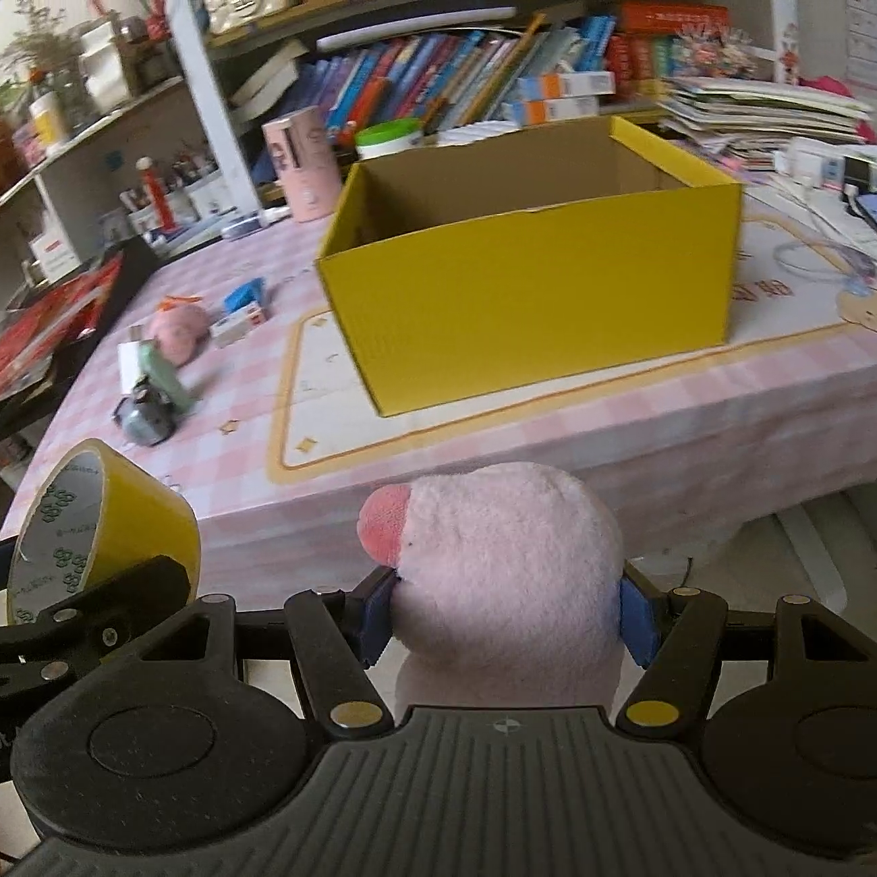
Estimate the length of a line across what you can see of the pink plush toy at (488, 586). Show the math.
Physical size ≈ 5.3 cm
Opposite edges: (394, 589), (619, 584)
Size in the image = √((619 − 394)² + (589 − 584)²) = 225 px
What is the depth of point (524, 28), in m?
0.607
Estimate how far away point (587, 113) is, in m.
0.683
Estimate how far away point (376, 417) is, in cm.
32.6
